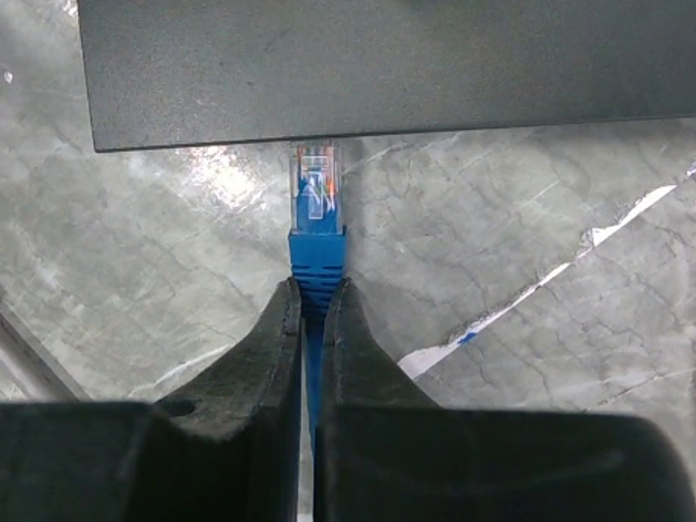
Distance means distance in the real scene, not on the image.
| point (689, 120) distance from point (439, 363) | 0.08 m |
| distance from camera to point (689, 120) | 0.14 m |
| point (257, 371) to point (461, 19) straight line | 0.08 m |
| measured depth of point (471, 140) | 0.14 m |
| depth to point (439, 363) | 0.16 m |
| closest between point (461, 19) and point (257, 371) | point (257, 371) |
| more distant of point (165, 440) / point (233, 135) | point (233, 135) |
